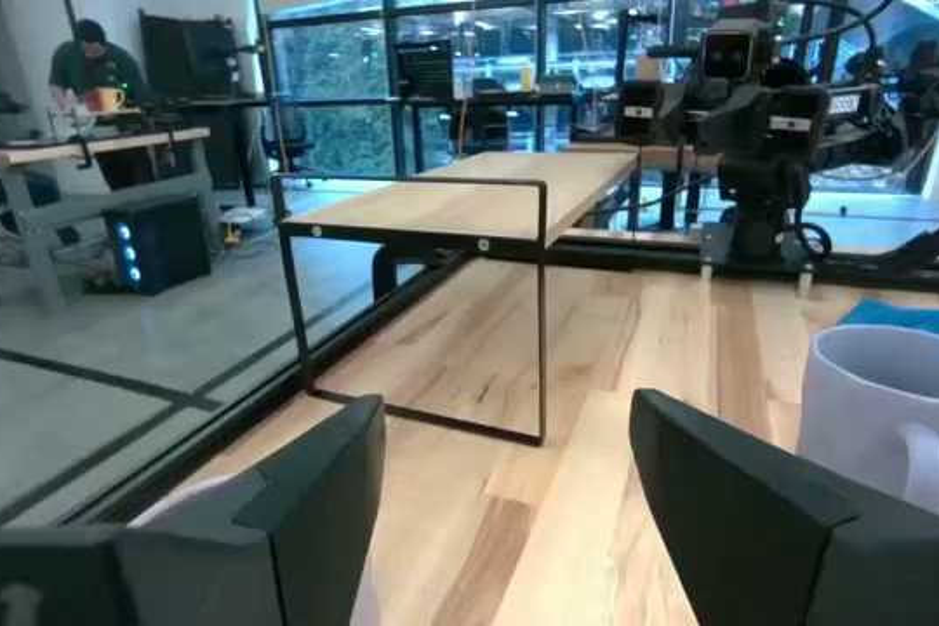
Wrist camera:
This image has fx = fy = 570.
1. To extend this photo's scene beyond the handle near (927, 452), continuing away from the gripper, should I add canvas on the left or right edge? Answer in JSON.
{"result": "right"}
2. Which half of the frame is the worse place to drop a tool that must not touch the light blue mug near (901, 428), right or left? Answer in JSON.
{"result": "right"}
